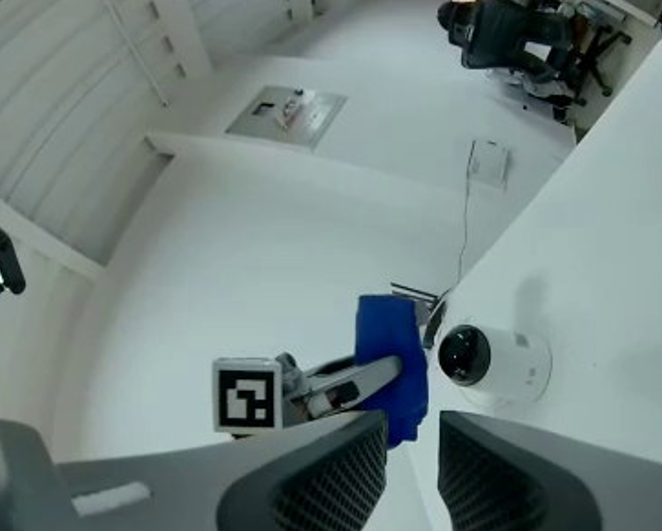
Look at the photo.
What is the direct line distance between the cloth @ [393, 323] and the dark lens @ [464, 354], in centimeters? Return JSON.
=> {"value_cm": 8}
Of the two, point [239, 208] and the cloth @ [393, 323], which one is farther back? Return JSON.
=> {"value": "point [239, 208]"}
Please compare the dark lens @ [464, 354] and point [279, 59] and say which is nearer to the camera. Return JSON.
=> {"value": "dark lens @ [464, 354]"}
Which is more close to camera, point [219, 185] or point [409, 101]? Return JSON.
=> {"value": "point [409, 101]"}
Estimate the camera's range to point [484, 179]. Measure in centimeters. Return JSON.
=> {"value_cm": 115}
So how far away from us is point [323, 336] in this picture, in centimeters? Return JSON.
=> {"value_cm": 123}
How long would a straight line from point [433, 176] to point [219, 185] be, in centimeters? Return JSON.
=> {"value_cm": 125}
What depth does the camera see point [433, 176] at, in centimeters? Return JSON.
=> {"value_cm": 121}
